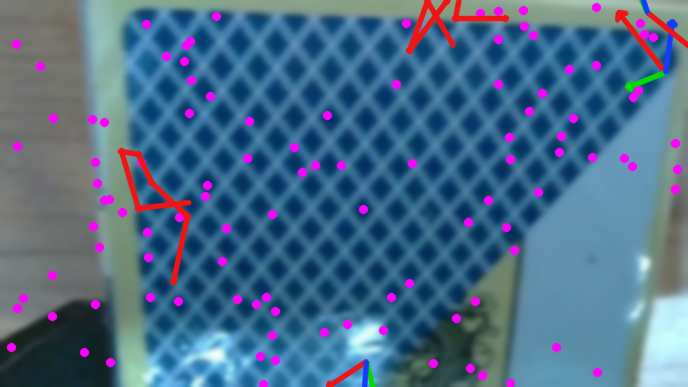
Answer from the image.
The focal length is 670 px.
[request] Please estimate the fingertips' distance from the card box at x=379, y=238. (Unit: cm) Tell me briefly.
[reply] Close to 2.8 centimetres.
